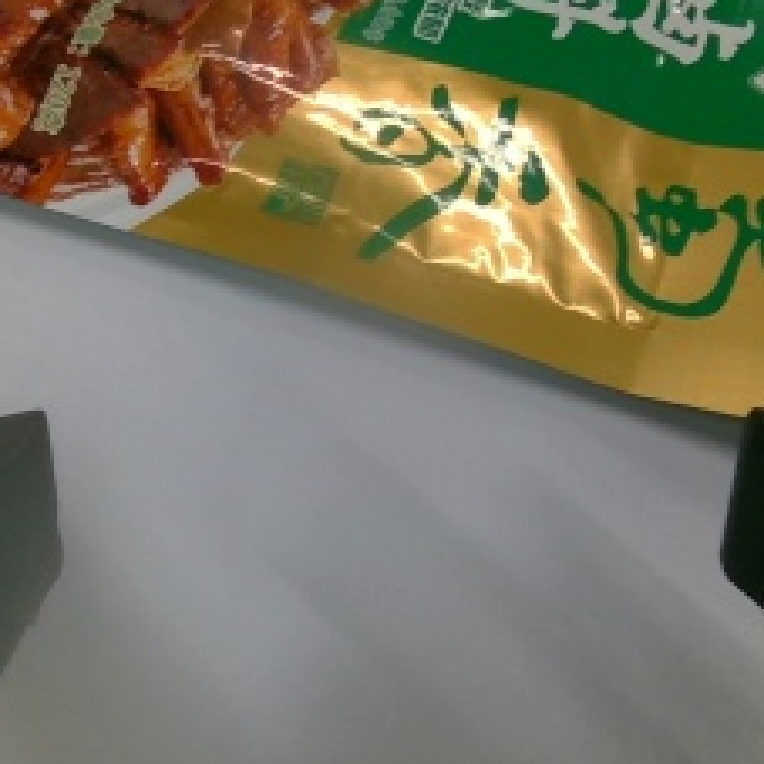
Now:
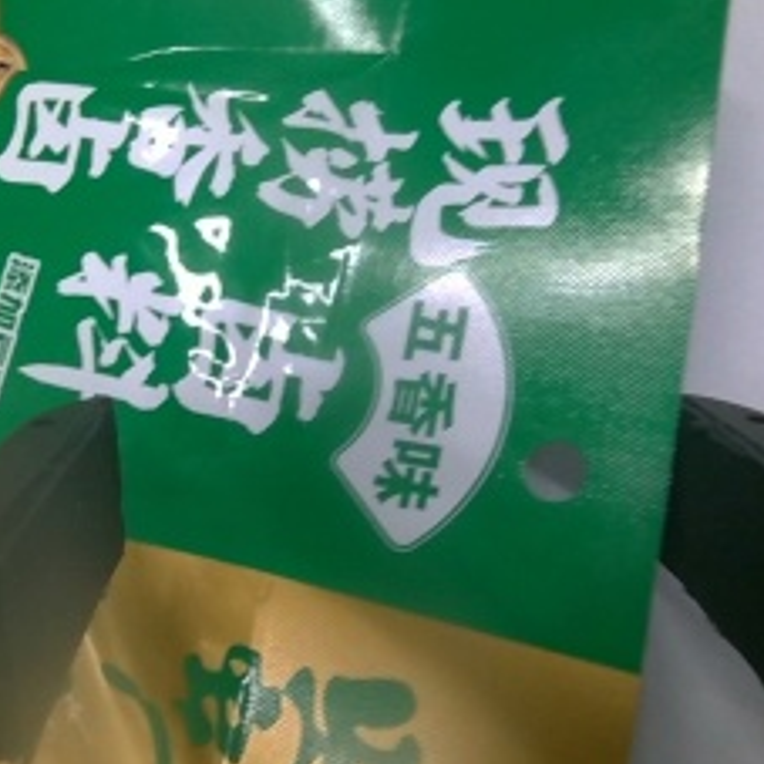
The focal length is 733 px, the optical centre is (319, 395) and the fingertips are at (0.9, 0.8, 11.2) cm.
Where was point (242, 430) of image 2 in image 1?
[676, 61]
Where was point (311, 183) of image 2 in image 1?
out of view
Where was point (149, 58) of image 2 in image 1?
out of view
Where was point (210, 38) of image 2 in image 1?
out of view
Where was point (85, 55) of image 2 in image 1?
out of view
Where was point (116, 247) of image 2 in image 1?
out of view
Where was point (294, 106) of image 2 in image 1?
out of view
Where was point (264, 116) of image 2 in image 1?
out of view
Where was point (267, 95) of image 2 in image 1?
out of view
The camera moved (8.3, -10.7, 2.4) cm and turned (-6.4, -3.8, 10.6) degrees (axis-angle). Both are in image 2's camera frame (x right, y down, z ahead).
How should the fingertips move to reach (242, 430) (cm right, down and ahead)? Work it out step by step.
Same point in image 1: (676, 61)
Lens distortion: small
Without the rotation = (676, 61) rotated by (6.4, 3.8, -10.6) degrees = (681, -130)
Shift in y = -130 - 430 = -560 px
Pixels from centre = -130 - 395 = -525 px
Depth = (focal length · move down - pixels from centre · move ahead) / shift = (733 · (-10.7) - (-525) · 2.4) / (-560) = (-7843.1 - (-1260)) / (-560) = -6583.1 / (-560) = 11.8 cm
Right of the camera = (x - centre x) · depth / focal length = (242 - 319) · 11.8 / 733 = -1.2 cm
Down from the camera = (y - centre y) · depth / focal length = (430 - 395) · 11.8 / 733 = 0.6 cm
From the fingertips = (right, down, depth) - fingertips = (-1.2, 0.6, 11.8) - (0.9, 0.8, 11.2) = (-2.1, -0.2, 0.6) cm
Between the fingers? maybe
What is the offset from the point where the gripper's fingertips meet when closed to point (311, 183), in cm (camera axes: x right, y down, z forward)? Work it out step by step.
Same point in image 1: out of view, so can't triangulate
Estimated depth ≈ 12.0 cm
Right of the camera = (x - centre x) · depth / focal length = (311 - 319) · 12.0 / 733 = -0.1 cm
Down from the camera = (y - centre y) · depth / focal length = (183 - 395) · 12.0 / 733 = -3.5 cm
From the fingertips = (right, down, depth) - fingertips = (-0.1, -3.5, 12.0) - (0.9, 0.8, 11.2) = (-1.0, -4.3, 0.8) cm
Between the fingers? no
